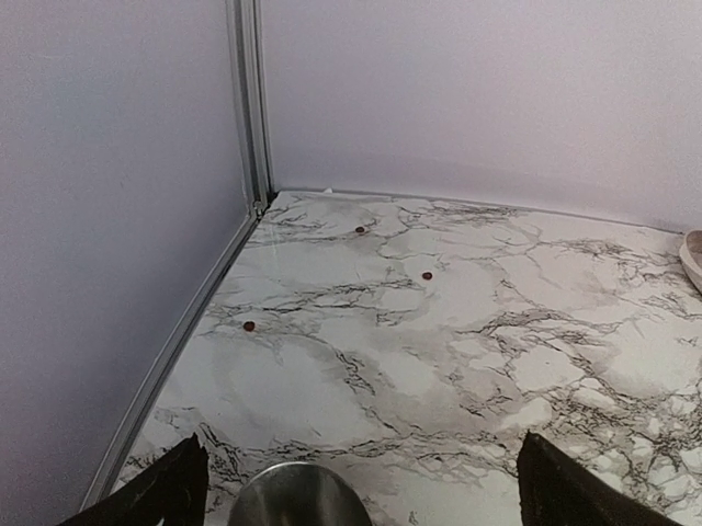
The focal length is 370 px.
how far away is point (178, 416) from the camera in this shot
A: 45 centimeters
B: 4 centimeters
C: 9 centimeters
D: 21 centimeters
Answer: D
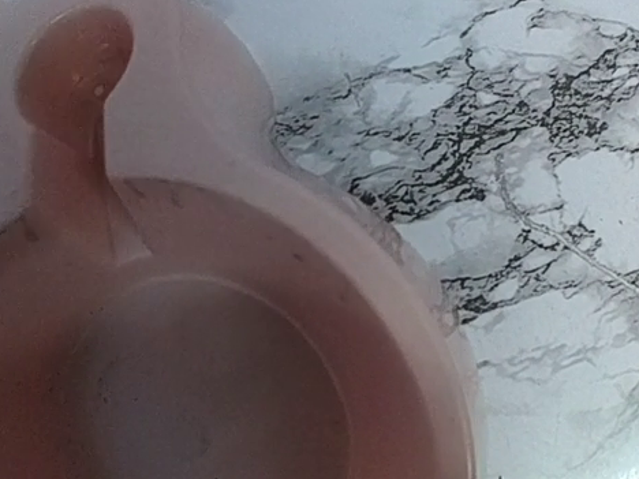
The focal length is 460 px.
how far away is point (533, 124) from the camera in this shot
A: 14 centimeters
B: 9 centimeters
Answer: A
